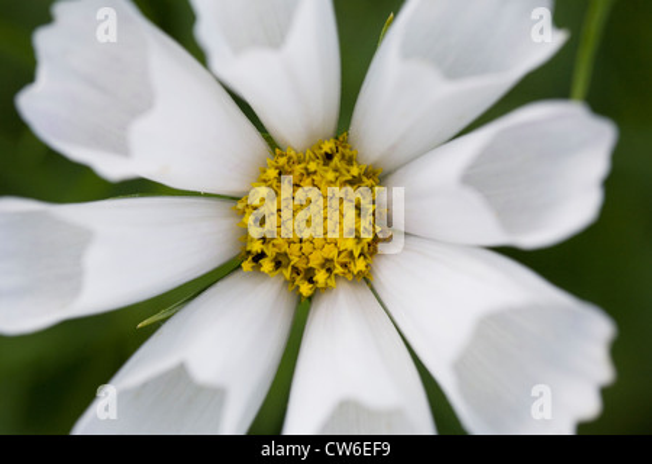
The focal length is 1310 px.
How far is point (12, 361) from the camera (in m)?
0.184
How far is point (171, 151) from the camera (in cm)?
14.4
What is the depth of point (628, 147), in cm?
18.2
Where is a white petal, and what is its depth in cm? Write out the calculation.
Pixel: (496, 335)
Edges: (377, 257), (600, 405)
Size in pixels = √((600 - 377)² + (405 - 257)²) = 268 px
True size ≈ 2.9 cm
Distance from the camera = focal length · true size / size in pixels = 1310 · 2.9 / 268 = 14.2 cm
